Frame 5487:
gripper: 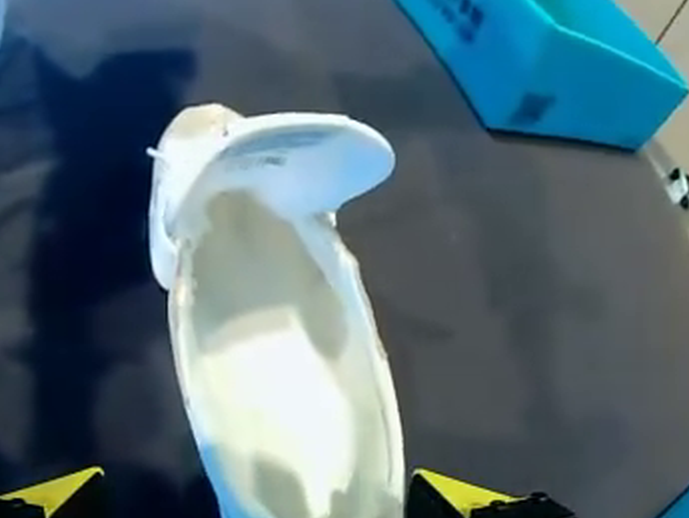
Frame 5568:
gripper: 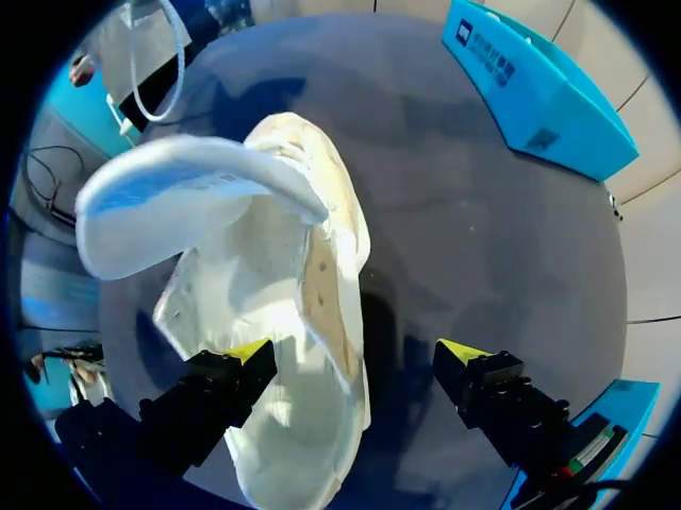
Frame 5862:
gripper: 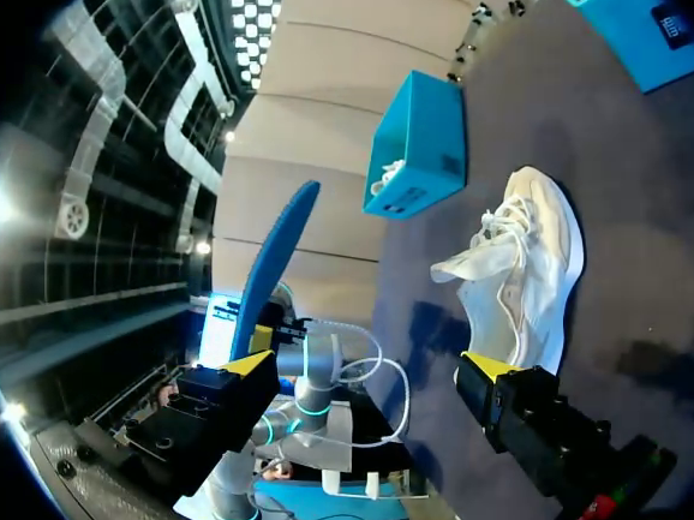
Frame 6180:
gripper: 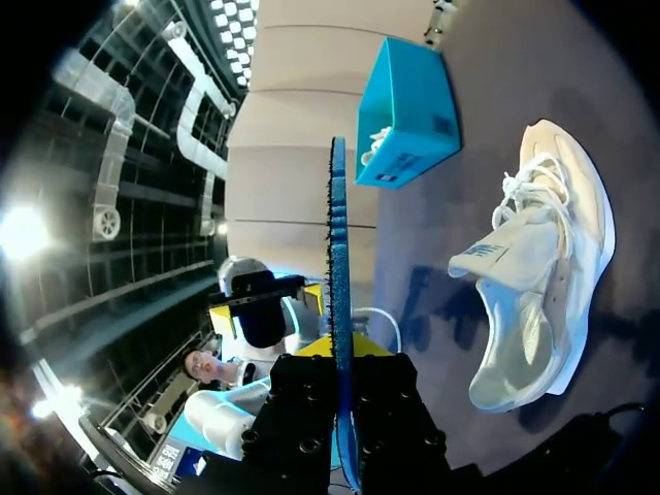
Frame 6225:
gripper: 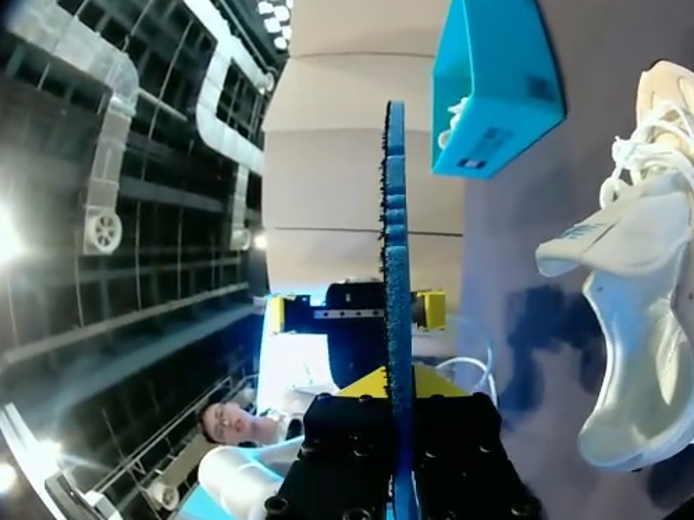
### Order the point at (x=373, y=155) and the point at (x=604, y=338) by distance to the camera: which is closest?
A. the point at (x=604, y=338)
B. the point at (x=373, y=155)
A. the point at (x=604, y=338)

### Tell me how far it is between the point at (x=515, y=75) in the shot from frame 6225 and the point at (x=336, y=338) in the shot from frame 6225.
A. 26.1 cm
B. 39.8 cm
B. 39.8 cm

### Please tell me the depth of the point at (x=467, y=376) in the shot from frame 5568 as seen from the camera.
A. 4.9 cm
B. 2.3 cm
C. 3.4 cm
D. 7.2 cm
D. 7.2 cm

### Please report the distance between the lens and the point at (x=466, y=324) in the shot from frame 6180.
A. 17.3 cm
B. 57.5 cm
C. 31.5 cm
C. 31.5 cm

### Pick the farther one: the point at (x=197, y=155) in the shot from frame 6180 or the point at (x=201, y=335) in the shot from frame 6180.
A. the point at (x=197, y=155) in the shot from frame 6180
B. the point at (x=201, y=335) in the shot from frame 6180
B. the point at (x=201, y=335) in the shot from frame 6180

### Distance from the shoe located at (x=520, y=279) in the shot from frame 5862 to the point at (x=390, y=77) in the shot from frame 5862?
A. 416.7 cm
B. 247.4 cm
B. 247.4 cm

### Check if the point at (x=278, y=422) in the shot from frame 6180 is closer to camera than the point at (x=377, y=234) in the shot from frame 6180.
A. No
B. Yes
B. Yes

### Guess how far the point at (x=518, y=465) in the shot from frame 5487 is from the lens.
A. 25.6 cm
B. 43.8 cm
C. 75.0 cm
A. 25.6 cm

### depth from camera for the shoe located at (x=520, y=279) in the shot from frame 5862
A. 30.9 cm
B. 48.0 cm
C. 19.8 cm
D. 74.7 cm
C. 19.8 cm

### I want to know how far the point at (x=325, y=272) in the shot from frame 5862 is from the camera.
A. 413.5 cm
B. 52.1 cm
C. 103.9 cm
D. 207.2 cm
D. 207.2 cm

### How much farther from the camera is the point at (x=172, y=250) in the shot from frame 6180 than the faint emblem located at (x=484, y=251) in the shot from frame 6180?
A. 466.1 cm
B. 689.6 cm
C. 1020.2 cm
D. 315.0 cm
A. 466.1 cm

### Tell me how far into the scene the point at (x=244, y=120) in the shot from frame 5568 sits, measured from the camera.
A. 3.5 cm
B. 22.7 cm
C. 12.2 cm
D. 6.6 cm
B. 22.7 cm

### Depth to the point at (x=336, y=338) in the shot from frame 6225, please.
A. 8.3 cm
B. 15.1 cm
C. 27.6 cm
C. 27.6 cm

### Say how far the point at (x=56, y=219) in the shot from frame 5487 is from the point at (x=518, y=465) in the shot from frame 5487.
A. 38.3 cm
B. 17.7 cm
A. 38.3 cm

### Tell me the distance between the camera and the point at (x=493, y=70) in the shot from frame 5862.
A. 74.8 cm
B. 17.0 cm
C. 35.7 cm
C. 35.7 cm

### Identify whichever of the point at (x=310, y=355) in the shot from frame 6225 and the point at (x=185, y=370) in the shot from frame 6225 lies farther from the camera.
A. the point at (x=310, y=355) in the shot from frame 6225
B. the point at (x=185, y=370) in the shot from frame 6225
B. the point at (x=185, y=370) in the shot from frame 6225

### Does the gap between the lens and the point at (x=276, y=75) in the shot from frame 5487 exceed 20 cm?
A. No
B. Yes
B. Yes

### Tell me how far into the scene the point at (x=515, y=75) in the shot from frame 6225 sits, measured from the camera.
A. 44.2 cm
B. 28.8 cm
B. 28.8 cm

